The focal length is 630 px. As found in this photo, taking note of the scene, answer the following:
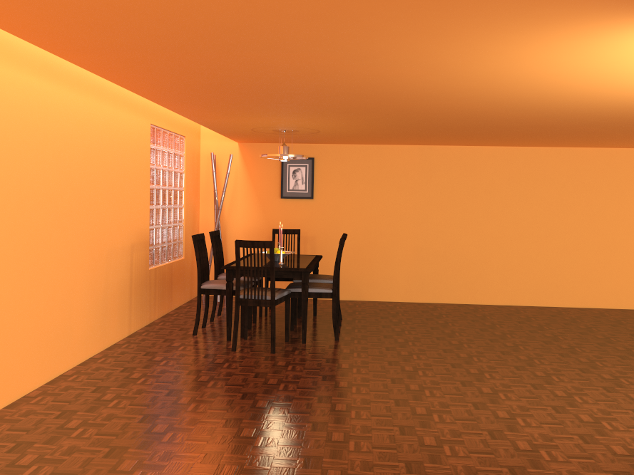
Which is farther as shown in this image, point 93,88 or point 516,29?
point 93,88

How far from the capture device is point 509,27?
222 cm

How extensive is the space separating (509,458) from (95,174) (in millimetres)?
3103

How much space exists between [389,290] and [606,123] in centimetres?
297

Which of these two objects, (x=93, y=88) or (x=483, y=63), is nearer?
(x=483, y=63)

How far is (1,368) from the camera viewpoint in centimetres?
320

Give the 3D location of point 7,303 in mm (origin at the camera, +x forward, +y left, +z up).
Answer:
(3240, 1586, -339)

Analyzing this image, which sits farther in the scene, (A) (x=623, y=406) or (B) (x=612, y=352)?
(B) (x=612, y=352)

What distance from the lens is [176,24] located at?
7.42 ft

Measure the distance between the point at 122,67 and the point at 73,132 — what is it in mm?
1072

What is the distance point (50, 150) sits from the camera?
143 inches

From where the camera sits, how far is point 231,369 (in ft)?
13.3

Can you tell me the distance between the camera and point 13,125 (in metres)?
3.23

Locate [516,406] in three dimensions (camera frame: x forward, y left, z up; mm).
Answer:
(3432, -1075, -913)

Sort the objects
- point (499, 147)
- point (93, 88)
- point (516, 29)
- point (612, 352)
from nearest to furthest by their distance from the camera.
point (516, 29) → point (93, 88) → point (612, 352) → point (499, 147)

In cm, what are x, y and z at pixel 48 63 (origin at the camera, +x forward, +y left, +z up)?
(357, 153, 99)

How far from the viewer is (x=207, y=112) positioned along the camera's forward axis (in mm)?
4585

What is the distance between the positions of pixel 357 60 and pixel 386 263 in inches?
170

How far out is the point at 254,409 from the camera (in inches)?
130

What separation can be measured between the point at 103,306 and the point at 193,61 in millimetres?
2262

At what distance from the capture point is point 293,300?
17.3ft

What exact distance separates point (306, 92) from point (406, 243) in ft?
11.7

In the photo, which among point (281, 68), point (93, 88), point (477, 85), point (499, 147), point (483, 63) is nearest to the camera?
point (483, 63)
